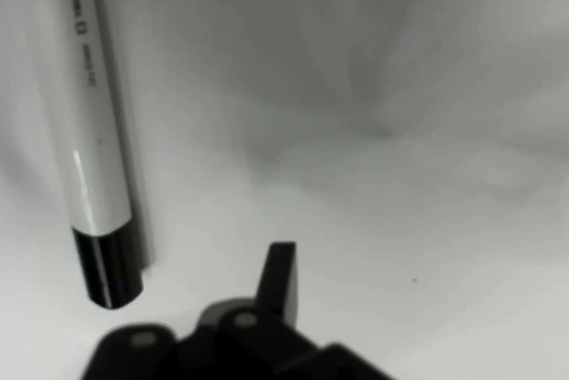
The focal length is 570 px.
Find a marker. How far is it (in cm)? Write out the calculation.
Position in the image: (69, 36)
Endpoints: (48, 117), (113, 106)
Size in pixels = √((113 - 48)² + (117 - 106)²) = 66 px
Actual size ≈ 2.1 cm
Depth = focal length · actual size / size in pixels = 570 · 2.1 / 66 = 18.1 cm
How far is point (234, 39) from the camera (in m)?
0.173
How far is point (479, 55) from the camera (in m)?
0.176
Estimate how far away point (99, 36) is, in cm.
17.3
